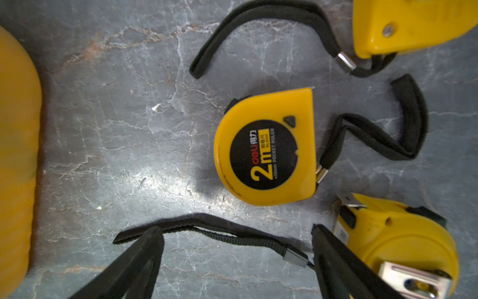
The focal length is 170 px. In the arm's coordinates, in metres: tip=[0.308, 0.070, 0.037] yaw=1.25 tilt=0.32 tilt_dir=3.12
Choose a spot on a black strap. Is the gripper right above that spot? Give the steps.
Black strap: at (220, 233)
Going straight down, the gripper lands at: (240, 210)
Offset right in the picture ≈ -0.016 m
Offset up in the picture ≈ -0.019 m
Picture right, in the arm's axes = (cos(yaw), sin(yaw)) = (cos(1.25), sin(1.25)) = (0.315, 0.949)
Picture up, in the arm's axes = (-sin(yaw), cos(yaw)) = (-0.949, 0.315)
Move = offset right · picture right + offset up · picture up = -0.016 · (0.315, 0.949) + (-0.019) · (-0.949, 0.315) = (0.013, -0.021) m
Goal = tip + move = (0.308, 0.070) + (0.013, -0.021) = (0.321, 0.049) m
Length of the move = √(0.013² + (-0.021)²) = 0.025 m
Lined up (within 0.02 m)? 0.025 ≥ 0.02, so no
